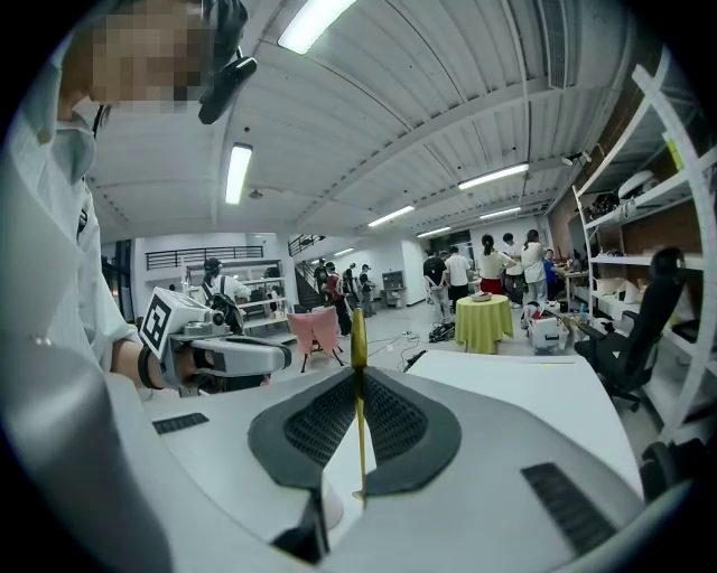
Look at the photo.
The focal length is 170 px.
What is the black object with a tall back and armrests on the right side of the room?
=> It is an office chair.
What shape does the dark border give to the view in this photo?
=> The dark corners give the view a rounded, fisheye look.
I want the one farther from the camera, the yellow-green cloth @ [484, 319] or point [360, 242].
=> Point [360, 242]
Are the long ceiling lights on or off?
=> On
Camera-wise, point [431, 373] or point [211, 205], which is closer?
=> Point [431, 373]
